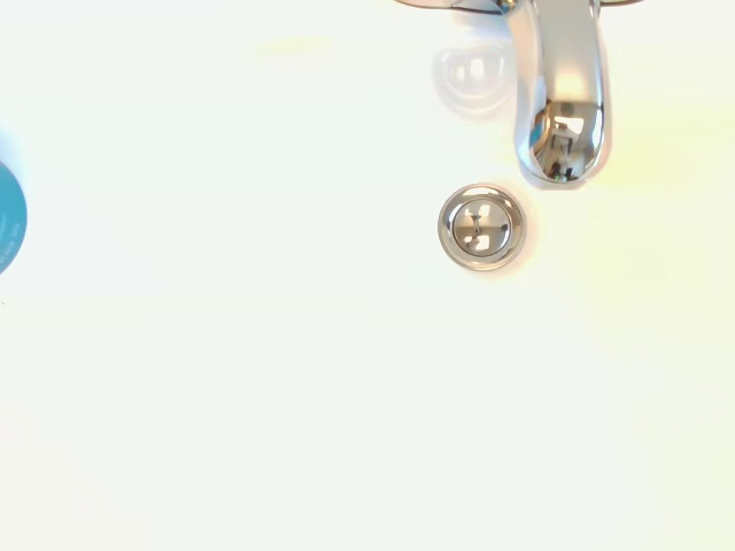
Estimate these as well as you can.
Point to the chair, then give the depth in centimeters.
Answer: no chair in view
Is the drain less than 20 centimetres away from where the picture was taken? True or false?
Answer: false
